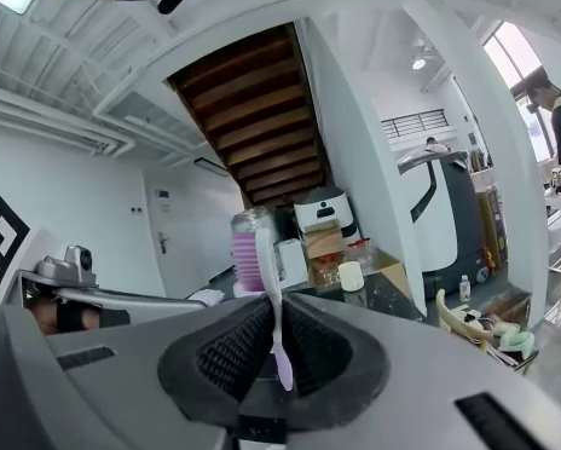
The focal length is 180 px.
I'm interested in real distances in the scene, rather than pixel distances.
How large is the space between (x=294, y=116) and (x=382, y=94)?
5838 millimetres

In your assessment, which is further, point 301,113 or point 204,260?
point 204,260

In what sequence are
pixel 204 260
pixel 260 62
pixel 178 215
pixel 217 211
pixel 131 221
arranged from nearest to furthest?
pixel 260 62
pixel 131 221
pixel 178 215
pixel 204 260
pixel 217 211

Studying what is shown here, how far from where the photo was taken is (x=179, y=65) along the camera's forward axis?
1121 millimetres

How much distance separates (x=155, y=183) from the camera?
8.555 ft

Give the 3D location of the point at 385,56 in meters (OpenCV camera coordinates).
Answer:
(3.379, -5.181, 3.849)

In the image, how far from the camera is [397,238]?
0.99m

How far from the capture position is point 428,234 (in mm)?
1125

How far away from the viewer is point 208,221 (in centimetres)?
386.9

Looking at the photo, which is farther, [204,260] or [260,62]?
[204,260]

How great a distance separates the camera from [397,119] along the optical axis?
523.8 centimetres

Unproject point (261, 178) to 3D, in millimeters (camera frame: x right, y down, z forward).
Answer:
(-292, -723, 2761)

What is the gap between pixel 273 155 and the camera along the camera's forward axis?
2412 mm

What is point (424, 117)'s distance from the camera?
515.1 cm

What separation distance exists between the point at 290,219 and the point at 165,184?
7.438 feet

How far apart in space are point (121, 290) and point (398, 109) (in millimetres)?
8622

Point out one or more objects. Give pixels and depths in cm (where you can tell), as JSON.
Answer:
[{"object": "pink toothbrush", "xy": [282, 363]}, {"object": "small white cup", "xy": [352, 275], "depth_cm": 67.1}]

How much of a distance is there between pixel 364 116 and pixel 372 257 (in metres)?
0.99
